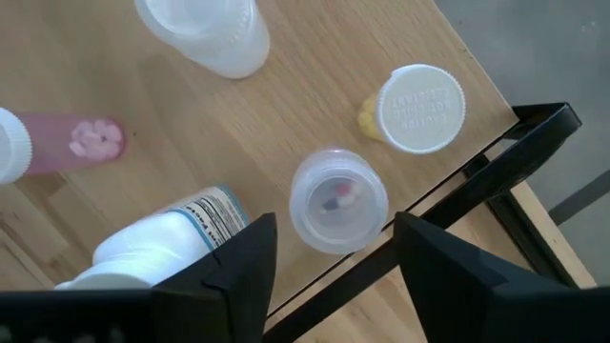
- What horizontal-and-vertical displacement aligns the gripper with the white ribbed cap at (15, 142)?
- About 10.2 centimeters left and 3.1 centimeters up.
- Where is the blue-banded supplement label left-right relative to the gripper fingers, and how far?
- Just about 4.9 centimeters left.
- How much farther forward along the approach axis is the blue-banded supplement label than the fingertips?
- 1.2 centimeters along the approach axis.
